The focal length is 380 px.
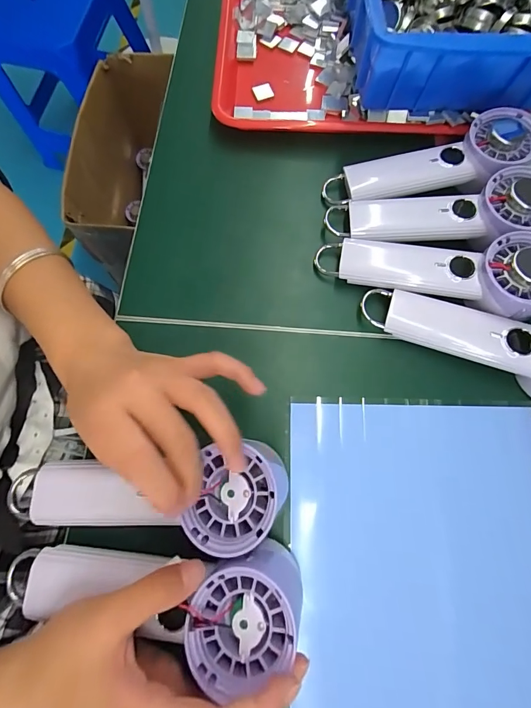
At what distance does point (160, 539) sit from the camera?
0.284 m

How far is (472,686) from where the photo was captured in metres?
0.381

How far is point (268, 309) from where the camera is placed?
0.340 meters

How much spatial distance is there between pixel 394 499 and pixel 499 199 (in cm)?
33.3

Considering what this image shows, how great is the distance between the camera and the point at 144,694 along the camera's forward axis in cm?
22.9

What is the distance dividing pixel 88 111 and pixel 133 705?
0.938m

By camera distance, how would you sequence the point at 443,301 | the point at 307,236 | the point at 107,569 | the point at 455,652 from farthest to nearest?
the point at 455,652
the point at 307,236
the point at 443,301
the point at 107,569

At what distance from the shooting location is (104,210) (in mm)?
880

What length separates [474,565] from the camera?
1.376ft

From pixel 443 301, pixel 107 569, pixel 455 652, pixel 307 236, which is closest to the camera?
pixel 107 569

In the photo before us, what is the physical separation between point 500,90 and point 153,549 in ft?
1.560

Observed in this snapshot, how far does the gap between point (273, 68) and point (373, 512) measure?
0.518 meters

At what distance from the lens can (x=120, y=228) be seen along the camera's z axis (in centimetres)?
66.6

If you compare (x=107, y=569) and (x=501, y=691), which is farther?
(x=501, y=691)

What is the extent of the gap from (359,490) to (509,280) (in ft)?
0.938

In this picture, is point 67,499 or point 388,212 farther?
point 388,212

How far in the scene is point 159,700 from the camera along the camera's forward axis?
22.7 cm

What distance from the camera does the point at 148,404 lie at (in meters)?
0.230

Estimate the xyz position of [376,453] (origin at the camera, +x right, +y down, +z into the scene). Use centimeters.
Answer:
(13.1, 10.8, 46.5)

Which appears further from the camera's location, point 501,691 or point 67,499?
point 501,691

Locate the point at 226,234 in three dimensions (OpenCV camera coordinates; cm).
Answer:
(-3.9, -12.3, 36.2)

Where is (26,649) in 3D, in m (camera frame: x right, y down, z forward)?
(-0.133, 0.159, 0.250)

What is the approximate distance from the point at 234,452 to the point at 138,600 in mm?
93
